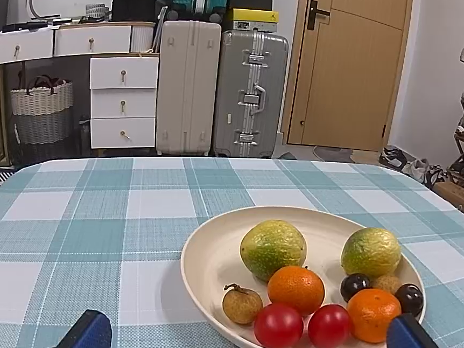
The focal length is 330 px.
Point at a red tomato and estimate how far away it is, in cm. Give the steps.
Location: (276, 323)
Opposite edges: (255, 318), (301, 335)
Apparent size = √((301 - 255)² + (335 - 318)²) = 49 px
Actual size ≈ 3.7 cm
Depth = focal length · actual size / apparent size = 330 · 3.7 / 49 = 24.9 cm
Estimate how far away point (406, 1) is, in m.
2.196
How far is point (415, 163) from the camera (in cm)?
248.0
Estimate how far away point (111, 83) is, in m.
1.663
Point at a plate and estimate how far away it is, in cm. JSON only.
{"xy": [210, 262], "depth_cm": 33.2}
